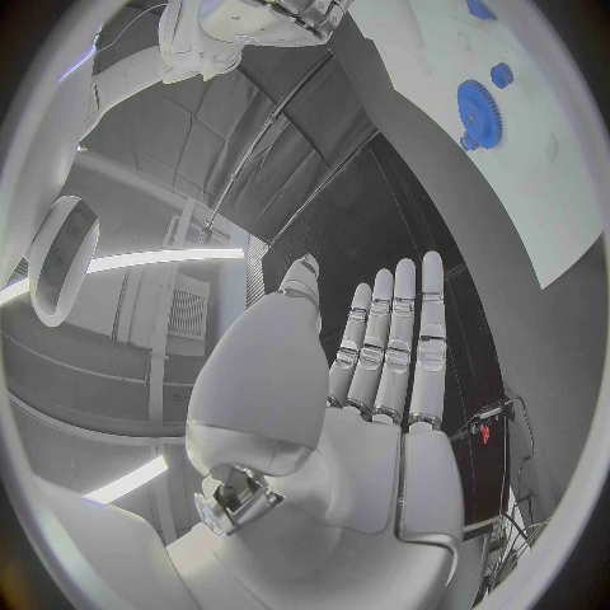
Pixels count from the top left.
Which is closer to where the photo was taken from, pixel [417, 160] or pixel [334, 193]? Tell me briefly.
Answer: Should be pixel [417, 160].
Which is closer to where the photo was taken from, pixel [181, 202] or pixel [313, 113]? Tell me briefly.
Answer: Should be pixel [313, 113].
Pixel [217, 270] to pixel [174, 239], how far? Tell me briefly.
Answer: Estimated: 0.64 m.
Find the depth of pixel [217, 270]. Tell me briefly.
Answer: I'd estimate 2.04 m.
